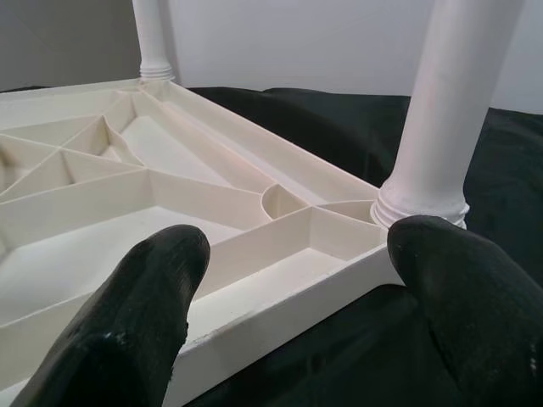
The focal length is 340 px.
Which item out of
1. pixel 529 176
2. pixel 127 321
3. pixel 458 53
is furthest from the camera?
pixel 529 176

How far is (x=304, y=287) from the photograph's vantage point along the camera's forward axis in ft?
0.458

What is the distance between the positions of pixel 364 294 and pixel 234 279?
0.222 ft

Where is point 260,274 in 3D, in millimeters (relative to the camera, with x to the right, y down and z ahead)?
(-5, 41, 190)

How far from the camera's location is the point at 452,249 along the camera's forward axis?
0.076 metres

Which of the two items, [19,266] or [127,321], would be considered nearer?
[127,321]

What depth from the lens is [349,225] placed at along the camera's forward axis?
192 mm

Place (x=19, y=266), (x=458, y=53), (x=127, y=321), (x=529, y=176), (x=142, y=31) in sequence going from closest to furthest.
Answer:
(x=127, y=321) < (x=458, y=53) < (x=19, y=266) < (x=529, y=176) < (x=142, y=31)

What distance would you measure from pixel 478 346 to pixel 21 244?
243 mm

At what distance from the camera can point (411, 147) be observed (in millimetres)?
167

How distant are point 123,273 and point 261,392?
9.7 cm

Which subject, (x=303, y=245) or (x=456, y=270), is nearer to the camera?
(x=456, y=270)

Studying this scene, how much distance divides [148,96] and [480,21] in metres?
0.432

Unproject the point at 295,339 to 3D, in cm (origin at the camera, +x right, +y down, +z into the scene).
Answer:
(1.1, 6.4, 15.6)

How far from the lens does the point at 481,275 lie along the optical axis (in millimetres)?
67

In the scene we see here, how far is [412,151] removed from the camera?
0.167 metres

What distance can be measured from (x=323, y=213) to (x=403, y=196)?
0.046m

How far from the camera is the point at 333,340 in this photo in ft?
0.518

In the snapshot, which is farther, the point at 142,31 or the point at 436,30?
the point at 142,31

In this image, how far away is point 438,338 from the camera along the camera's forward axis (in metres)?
0.078

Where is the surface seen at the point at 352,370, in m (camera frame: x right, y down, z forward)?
(0.035, 0.074, 0.147)

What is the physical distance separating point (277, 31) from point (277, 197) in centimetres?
36.5

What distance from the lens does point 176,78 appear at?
0.582 metres
